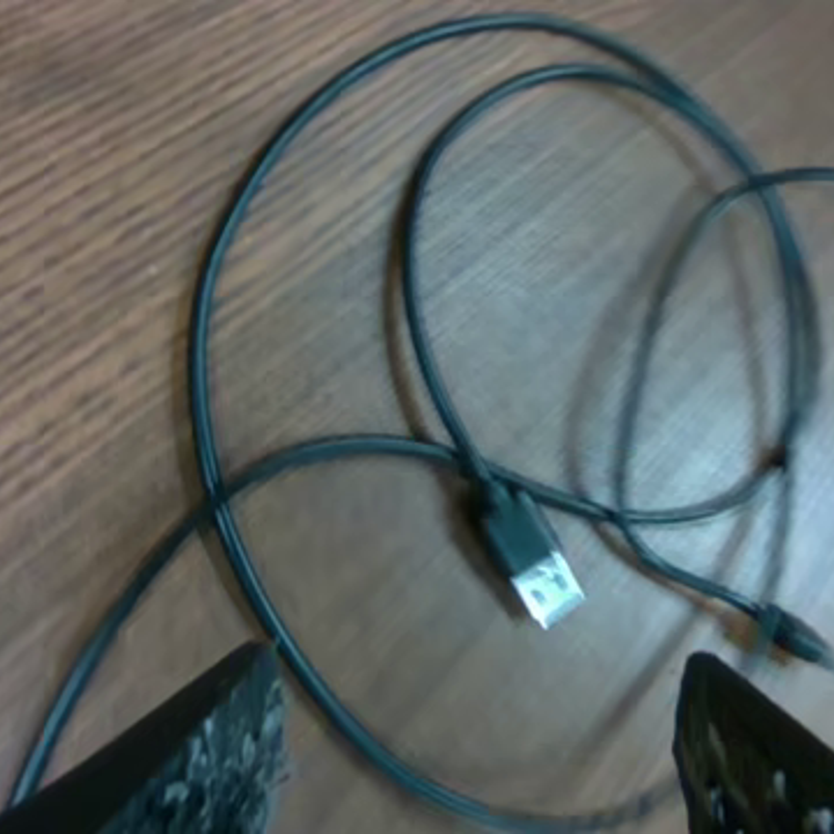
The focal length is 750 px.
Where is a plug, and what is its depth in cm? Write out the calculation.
Location: (517, 531)
Endpoints: (489, 486), (561, 616)
Size in the image = sqrt((561 - 489)^2 + (616 - 486)^2) = 149 px
True size: about 3.5 cm
Depth = focal length * true size / size in the image = 750 * 3.5 / 149 = 17.6 cm
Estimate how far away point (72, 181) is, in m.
0.134
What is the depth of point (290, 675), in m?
0.144
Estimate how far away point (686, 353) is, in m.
0.209
